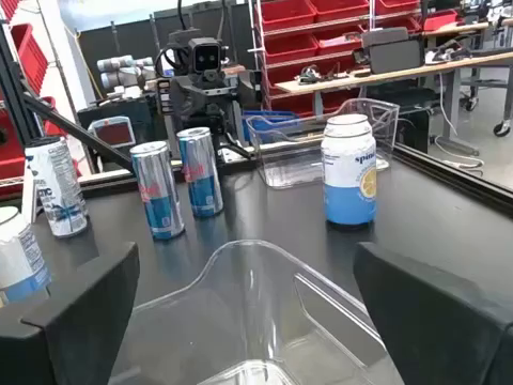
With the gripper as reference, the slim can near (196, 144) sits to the left.
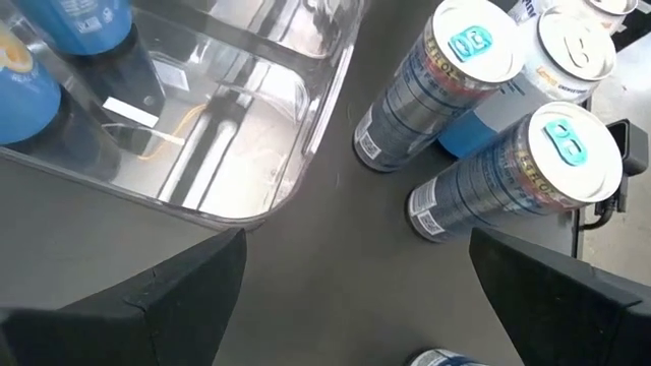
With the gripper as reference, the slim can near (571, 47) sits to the right.
